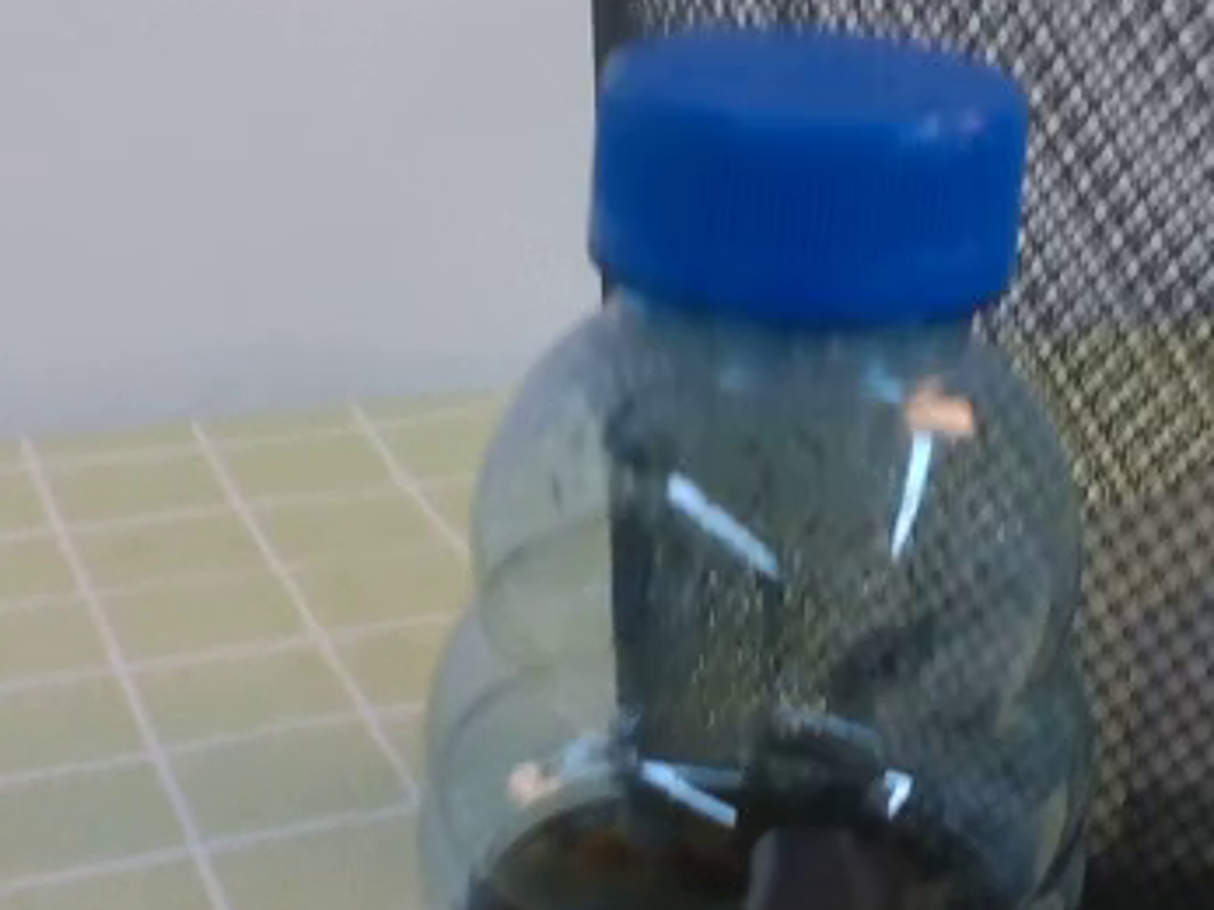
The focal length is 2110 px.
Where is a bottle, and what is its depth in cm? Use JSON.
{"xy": [774, 533], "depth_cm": 19.6}
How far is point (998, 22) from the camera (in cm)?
26.8
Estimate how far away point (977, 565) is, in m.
0.202
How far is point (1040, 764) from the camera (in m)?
0.218
